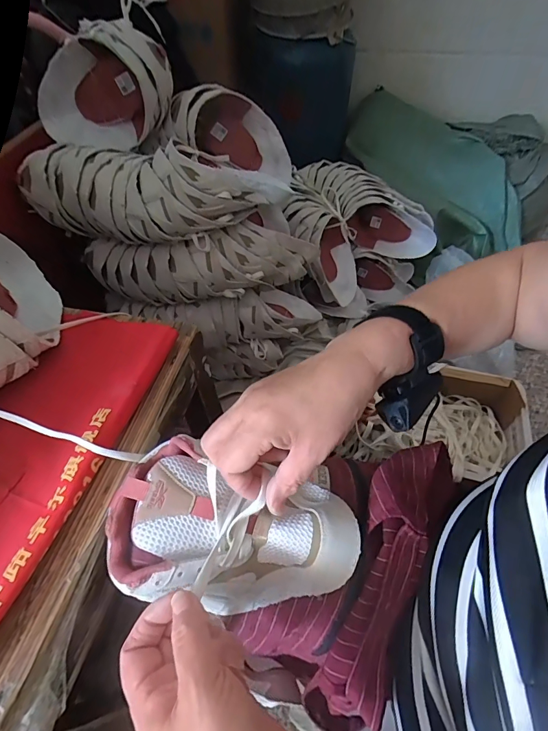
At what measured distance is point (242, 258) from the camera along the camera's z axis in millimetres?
695

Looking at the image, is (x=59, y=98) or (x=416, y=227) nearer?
(x=59, y=98)

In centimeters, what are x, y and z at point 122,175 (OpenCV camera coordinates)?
(-23.8, -29.7, 59.5)

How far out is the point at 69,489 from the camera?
32.5cm

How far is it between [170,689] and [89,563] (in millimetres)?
132

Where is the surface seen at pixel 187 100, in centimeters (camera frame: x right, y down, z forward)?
(-14.9, -45.6, 65.7)

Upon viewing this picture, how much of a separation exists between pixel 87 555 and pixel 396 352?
11.74 inches

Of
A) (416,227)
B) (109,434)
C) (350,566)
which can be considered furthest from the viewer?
(416,227)

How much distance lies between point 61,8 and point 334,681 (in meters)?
1.358

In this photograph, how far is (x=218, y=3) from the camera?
0.879 metres

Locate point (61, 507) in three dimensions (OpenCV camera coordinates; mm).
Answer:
(-177, 118, 317)

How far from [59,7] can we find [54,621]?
1245 mm

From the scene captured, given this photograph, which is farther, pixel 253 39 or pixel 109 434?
pixel 253 39

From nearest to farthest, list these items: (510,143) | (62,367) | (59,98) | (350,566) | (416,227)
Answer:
(350,566), (62,367), (59,98), (416,227), (510,143)

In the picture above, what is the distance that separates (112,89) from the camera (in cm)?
62.1

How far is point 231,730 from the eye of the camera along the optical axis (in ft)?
0.657

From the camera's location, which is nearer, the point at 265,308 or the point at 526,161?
the point at 265,308

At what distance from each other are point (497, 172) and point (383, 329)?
1.119 metres

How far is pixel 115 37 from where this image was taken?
56.9cm

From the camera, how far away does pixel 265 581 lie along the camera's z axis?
316mm

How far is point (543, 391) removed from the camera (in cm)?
95.3

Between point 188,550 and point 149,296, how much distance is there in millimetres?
529

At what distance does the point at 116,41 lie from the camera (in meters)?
0.565
